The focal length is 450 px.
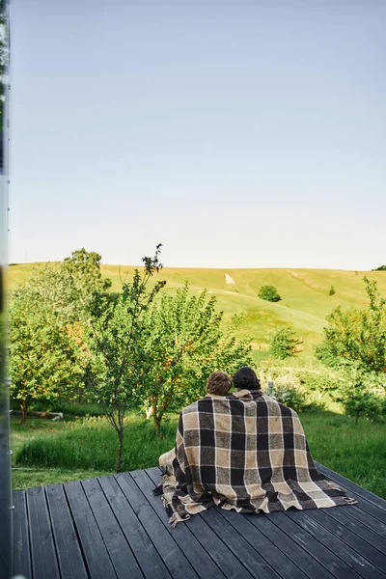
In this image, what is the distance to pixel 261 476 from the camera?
3811mm

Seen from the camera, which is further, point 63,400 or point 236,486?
point 63,400

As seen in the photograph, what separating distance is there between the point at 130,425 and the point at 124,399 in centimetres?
453

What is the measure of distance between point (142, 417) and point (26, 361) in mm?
3784

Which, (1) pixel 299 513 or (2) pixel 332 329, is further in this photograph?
(2) pixel 332 329

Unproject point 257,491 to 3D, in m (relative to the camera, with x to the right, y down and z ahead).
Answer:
(0.52, 1.65, 3.71)

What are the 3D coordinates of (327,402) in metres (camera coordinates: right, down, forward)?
(4.77, 4.02, 16.09)

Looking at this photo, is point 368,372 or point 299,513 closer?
point 299,513

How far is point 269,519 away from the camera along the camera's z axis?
3453mm

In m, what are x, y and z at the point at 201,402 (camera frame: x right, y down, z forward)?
(0.07, 0.97, 3.90)

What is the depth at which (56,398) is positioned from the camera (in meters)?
13.5

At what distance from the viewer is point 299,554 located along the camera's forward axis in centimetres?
298

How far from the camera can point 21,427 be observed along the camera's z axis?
13.2m

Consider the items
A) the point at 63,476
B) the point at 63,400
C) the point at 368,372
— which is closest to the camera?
the point at 63,476

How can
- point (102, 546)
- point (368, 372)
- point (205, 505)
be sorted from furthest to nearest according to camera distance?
point (368, 372) > point (205, 505) > point (102, 546)

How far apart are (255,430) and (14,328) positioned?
36.7ft

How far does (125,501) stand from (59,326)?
1115 centimetres

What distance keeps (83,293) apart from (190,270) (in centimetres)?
3260

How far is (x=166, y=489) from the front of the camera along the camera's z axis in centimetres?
388

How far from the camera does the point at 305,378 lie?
17.4m

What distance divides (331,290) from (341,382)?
156 ft

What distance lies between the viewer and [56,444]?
28.6ft

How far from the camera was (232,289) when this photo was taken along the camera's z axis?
2402 inches
